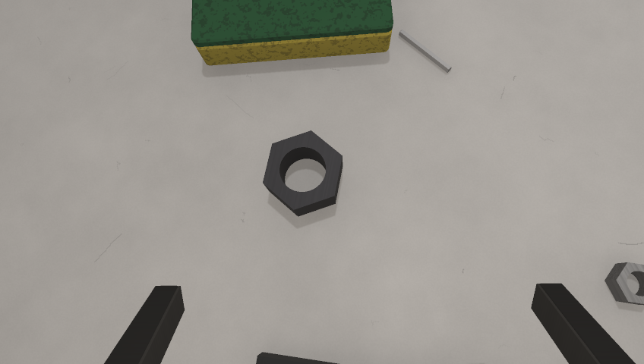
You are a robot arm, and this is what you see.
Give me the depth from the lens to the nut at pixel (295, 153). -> 9.2 in
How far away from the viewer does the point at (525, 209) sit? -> 9.1 in
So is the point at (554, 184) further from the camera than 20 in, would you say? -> Nope
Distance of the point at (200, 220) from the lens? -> 9.4 in
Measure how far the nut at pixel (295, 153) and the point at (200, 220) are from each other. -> 2.6 in
